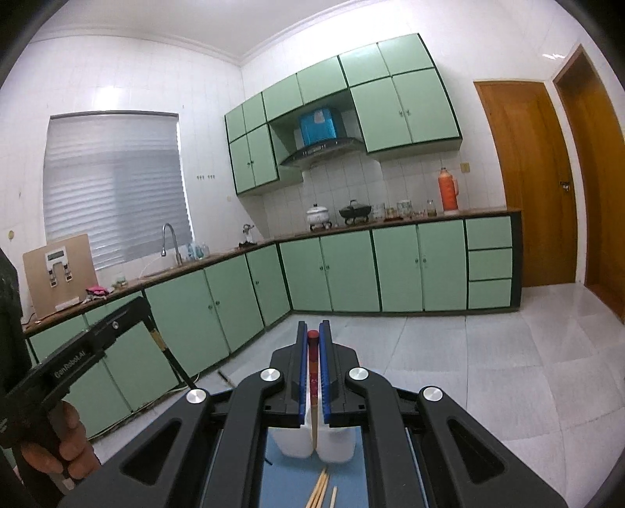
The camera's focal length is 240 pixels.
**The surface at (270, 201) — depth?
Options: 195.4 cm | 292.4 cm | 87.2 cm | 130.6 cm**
292.4 cm

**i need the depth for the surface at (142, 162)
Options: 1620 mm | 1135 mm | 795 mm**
1620 mm

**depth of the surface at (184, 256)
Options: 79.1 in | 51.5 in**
79.1 in

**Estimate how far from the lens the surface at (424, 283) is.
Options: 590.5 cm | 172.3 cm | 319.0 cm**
172.3 cm

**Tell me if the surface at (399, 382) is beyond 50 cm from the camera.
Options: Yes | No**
Yes

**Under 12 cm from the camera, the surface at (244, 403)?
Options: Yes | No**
Yes

